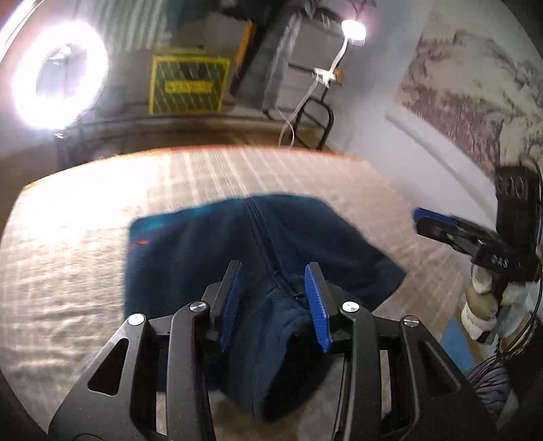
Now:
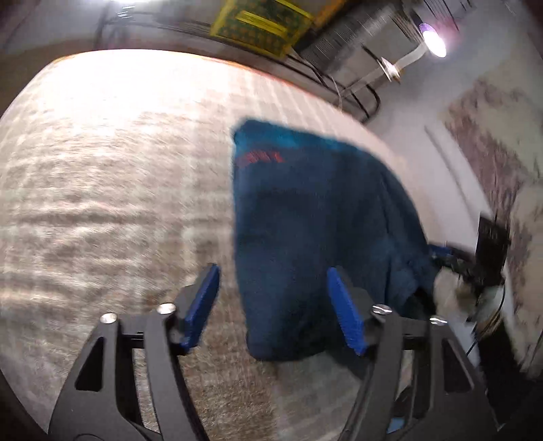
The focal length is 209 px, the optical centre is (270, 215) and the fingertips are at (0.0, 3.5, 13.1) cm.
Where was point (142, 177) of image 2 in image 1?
[92, 283]
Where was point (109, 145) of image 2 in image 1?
[70, 263]
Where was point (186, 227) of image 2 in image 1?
[119, 311]
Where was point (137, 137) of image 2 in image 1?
[85, 254]
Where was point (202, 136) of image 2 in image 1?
[125, 240]
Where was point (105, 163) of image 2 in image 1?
[71, 277]
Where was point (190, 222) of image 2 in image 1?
[121, 308]
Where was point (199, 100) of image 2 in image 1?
[123, 207]
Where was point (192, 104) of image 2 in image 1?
[119, 212]
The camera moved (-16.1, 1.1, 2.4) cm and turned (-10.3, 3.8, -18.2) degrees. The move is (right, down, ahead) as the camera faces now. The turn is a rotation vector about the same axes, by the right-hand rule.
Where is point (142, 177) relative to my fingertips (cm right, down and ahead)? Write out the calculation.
Same point in image 1: (92, 283)
Lens distortion: too large to triangulate
Depth by eye ≈ 17.3 cm
Right of the camera ≈ -12.4 cm
Down from the camera ≈ -3.7 cm
From the fingertips = (right, down, depth) - fingertips = (-12.4, -3.7, 17.3) - (0.0, 3.5, 13.1) = (-12.4, -7.2, 4.2) cm
Between the fingers? no
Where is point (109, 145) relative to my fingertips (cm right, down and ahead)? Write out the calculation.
Same point in image 1: (70, 263)
Lens distortion: too large to triangulate
Depth by eye ≈ 16.5 cm
Right of the camera ≈ -17.3 cm
Down from the camera ≈ -7.5 cm
From the fingertips = (right, down, depth) - fingertips = (-17.3, -7.5, 16.5) - (0.0, 3.5, 13.1) = (-17.3, -11.0, 3.4) cm
Between the fingers? no
